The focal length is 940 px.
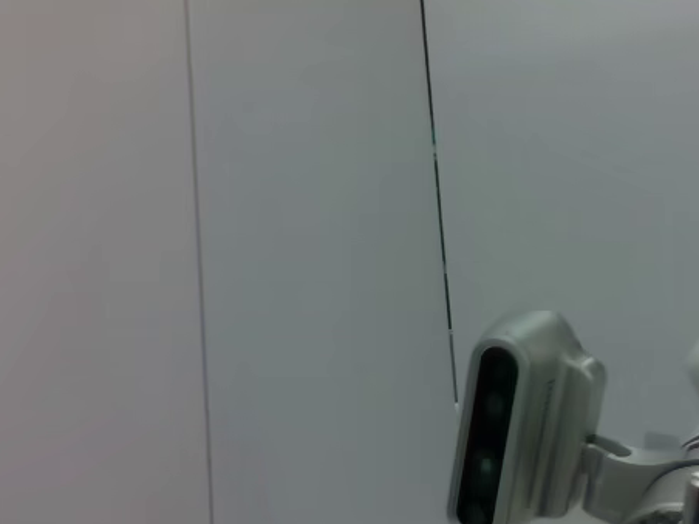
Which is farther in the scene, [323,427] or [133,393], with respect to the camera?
[323,427]

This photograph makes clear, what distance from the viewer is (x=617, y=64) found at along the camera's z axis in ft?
2.959

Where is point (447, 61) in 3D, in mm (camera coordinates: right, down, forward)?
(101, -207, 980)

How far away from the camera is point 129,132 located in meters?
0.594

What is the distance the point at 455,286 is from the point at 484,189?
0.103 metres

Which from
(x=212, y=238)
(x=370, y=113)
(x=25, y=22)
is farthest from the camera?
(x=370, y=113)

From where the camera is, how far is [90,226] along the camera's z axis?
0.554 metres

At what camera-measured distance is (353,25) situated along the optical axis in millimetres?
866

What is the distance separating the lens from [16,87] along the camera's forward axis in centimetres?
52.3

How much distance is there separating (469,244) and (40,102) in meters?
0.520

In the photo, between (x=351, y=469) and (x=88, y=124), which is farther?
(x=351, y=469)

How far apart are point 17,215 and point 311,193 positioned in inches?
11.78

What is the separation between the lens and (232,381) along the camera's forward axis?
0.648 meters

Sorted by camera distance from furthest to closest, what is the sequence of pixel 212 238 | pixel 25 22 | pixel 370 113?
1. pixel 370 113
2. pixel 212 238
3. pixel 25 22

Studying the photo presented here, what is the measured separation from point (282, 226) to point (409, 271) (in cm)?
20.9

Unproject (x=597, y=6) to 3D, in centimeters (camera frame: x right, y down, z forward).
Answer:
(23.6, -24.3, 91.3)

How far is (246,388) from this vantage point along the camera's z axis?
0.660 metres

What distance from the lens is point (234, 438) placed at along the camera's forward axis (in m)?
0.641

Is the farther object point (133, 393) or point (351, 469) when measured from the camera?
point (351, 469)

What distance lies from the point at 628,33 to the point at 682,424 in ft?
1.204

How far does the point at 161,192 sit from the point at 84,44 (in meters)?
0.102

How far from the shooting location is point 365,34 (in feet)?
2.903

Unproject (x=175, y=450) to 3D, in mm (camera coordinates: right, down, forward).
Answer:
(-110, 119, 591)
